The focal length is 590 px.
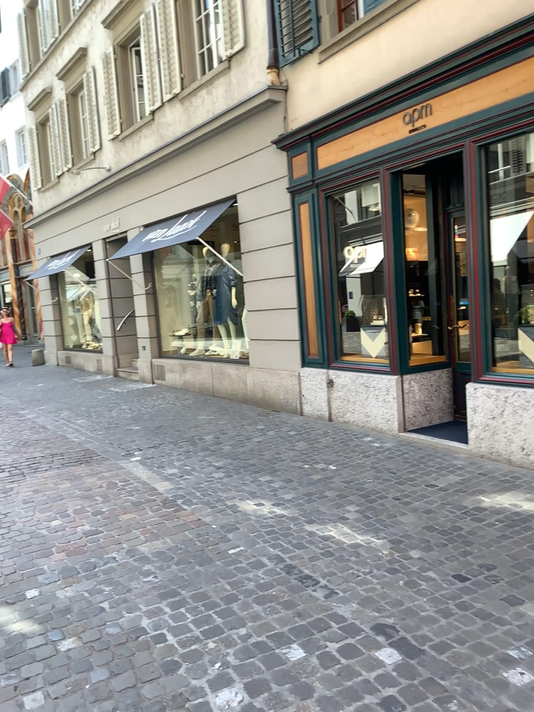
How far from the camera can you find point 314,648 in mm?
2621

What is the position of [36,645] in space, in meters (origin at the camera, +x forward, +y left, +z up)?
(2.78, 1.09, -1.36)

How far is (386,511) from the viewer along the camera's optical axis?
419 centimetres

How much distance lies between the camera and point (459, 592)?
306 centimetres

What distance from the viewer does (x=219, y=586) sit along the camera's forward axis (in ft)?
10.5

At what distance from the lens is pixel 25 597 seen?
10.6 ft

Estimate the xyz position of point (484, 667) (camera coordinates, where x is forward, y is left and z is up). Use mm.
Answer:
(2455, -892, -1296)

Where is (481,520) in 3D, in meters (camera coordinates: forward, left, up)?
(3.94, -1.41, -1.10)

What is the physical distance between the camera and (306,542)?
3.75m

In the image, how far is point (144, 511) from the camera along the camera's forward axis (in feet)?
14.6

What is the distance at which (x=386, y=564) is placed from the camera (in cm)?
339

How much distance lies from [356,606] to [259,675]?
2.26 feet

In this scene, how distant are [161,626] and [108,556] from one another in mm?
952

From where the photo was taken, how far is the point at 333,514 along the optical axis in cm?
419
